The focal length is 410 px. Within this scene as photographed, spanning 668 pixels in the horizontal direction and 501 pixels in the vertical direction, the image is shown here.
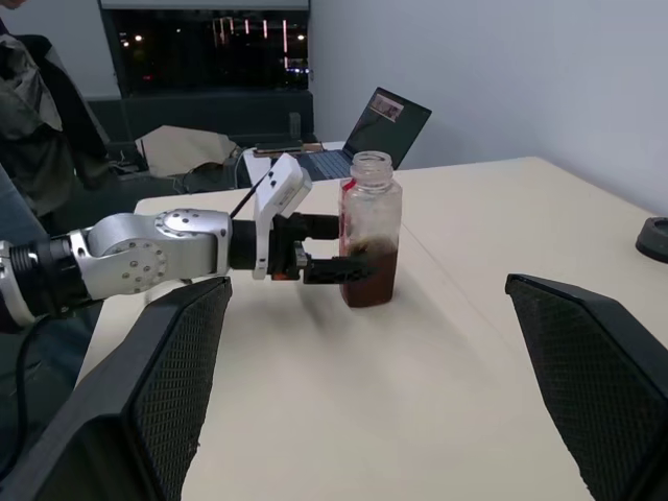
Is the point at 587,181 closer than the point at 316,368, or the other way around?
the point at 316,368

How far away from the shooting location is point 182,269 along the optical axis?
1.156 ft

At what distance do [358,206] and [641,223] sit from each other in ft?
1.669

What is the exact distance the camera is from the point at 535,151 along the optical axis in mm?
905

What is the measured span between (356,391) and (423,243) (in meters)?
0.271

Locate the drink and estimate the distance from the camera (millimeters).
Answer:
(371, 282), 434 millimeters

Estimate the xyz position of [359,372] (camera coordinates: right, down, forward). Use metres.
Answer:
(0.028, 0.108, 0.371)

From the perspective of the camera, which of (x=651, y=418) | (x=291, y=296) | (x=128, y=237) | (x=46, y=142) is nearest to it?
(x=651, y=418)

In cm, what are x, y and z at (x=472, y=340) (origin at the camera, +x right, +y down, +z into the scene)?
(14.3, 8.8, 40.8)

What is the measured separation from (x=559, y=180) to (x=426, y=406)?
0.608 m

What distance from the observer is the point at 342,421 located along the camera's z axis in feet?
1.079

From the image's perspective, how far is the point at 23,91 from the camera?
3.388 ft

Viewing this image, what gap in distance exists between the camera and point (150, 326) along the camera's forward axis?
0.071m

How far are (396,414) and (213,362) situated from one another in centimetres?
27.8

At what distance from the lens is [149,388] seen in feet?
0.198

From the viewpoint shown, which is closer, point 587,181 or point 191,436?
point 191,436

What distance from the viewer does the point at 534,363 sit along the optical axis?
92 mm

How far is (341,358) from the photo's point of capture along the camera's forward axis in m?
0.384
